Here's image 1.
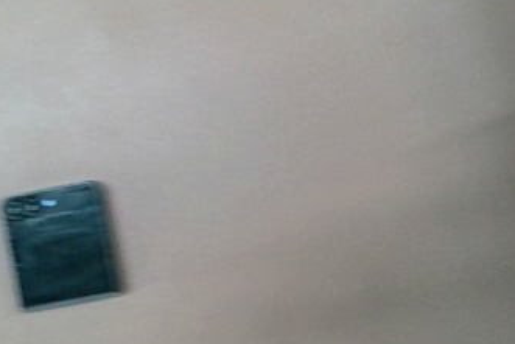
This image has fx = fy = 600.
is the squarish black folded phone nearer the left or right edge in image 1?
left
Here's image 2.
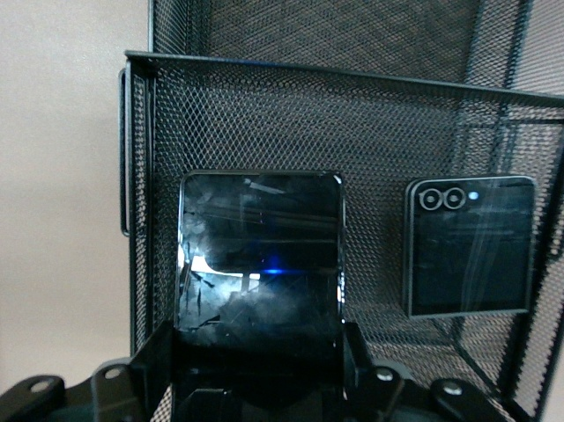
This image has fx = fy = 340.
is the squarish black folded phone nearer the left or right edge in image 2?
right
